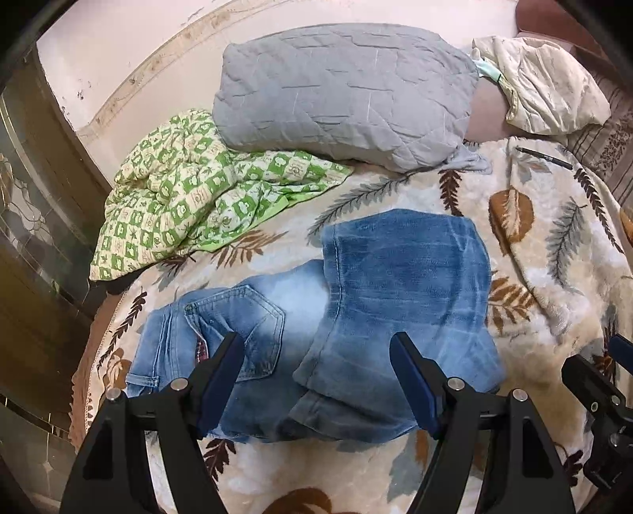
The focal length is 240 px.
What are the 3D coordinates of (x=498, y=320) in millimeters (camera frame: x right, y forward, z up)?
(191, 197, -50)

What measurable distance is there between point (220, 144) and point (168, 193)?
152mm

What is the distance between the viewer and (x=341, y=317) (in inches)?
8.36

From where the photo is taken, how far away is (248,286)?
26.4 cm

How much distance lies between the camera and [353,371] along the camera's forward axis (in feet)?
0.580

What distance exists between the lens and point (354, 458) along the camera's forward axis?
0.548ft

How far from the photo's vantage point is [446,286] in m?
0.159

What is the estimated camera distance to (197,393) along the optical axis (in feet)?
0.227

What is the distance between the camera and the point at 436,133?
32.4 cm

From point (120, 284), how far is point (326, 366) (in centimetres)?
58.9

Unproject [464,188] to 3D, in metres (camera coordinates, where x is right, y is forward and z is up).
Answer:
(0.248, 0.332, 0.140)

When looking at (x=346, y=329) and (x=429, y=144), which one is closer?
(x=346, y=329)

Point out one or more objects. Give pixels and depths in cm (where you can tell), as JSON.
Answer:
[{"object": "jeans", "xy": [399, 300], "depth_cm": 18.1}, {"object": "leaf-print blanket", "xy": [553, 277]}, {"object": "pen", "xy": [544, 157]}, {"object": "grey quilted pillow", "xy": [344, 95], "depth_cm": 34.4}, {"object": "green checked cloth", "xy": [198, 210], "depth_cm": 41.4}]

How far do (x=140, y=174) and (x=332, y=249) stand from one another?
0.590 metres

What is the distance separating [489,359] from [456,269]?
0.087 m

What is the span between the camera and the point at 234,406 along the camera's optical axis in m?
0.193

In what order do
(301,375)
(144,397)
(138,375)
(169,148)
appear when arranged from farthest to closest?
1. (169,148)
2. (138,375)
3. (301,375)
4. (144,397)

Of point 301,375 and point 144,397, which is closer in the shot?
point 144,397
